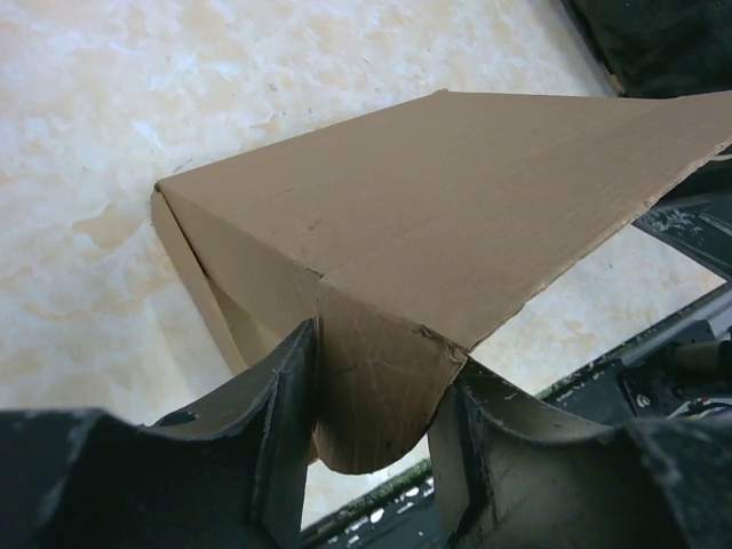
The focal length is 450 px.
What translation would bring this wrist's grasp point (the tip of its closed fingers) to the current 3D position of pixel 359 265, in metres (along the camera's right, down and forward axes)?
(-0.005, -0.022, -0.015)

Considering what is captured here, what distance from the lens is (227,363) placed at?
312 millimetres

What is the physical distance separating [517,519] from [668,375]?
55.8 cm

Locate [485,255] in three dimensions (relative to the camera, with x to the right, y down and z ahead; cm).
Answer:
(3.2, -0.6, 12.7)

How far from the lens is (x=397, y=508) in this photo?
34.6 cm

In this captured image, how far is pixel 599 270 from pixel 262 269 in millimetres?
459

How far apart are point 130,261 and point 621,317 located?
50.7cm

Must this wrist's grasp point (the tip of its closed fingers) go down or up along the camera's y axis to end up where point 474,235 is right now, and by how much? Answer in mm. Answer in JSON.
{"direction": "up", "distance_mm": 32}

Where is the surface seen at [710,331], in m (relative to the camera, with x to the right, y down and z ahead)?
(0.443, 0.073, 0.576)

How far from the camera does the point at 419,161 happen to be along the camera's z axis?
217 mm

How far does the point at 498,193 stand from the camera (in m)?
0.16

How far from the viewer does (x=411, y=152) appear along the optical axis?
0.768 ft

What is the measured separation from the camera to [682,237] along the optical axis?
0.896ft

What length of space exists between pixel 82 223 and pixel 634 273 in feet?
1.88

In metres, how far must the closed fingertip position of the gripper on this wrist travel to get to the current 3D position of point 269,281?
0.05

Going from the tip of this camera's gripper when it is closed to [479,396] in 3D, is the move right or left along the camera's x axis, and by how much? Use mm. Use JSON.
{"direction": "right", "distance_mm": 20}

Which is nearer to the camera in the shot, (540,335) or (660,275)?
(540,335)

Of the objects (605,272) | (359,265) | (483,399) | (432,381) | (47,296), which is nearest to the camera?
(483,399)

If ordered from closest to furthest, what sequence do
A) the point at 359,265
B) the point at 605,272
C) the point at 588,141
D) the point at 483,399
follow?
the point at 483,399
the point at 359,265
the point at 588,141
the point at 605,272

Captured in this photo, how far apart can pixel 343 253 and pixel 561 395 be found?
1.252ft

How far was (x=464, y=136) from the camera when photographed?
0.24 metres

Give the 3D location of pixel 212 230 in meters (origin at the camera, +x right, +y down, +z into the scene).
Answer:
(-0.077, -0.022, 0.216)

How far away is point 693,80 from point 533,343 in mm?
358

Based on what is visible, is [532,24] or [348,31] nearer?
[348,31]

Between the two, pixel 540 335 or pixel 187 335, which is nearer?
pixel 187 335

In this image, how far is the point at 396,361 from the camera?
11.2 cm

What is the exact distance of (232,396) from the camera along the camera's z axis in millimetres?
87
